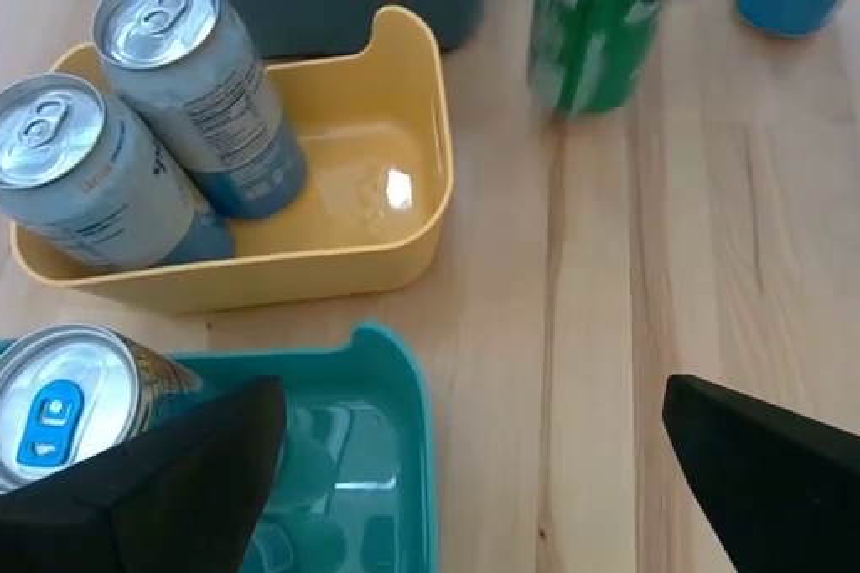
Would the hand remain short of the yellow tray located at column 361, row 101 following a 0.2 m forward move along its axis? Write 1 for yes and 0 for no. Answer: 1
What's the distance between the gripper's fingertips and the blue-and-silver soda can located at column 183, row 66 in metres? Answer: 0.198 m
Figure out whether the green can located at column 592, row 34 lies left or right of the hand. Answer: right
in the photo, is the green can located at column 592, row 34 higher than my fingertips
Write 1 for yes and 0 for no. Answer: 1
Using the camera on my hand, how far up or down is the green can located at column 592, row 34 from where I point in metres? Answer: 0.089 m up
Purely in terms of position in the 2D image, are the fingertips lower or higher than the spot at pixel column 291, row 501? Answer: higher
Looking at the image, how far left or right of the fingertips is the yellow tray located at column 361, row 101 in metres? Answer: 0.057 m to the left
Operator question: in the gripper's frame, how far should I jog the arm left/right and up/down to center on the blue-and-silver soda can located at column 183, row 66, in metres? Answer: 0.114 m to the left, then 0.073 m up
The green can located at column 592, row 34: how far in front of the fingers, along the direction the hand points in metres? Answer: 0.188 m
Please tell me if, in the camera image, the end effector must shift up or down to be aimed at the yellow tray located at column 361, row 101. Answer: up
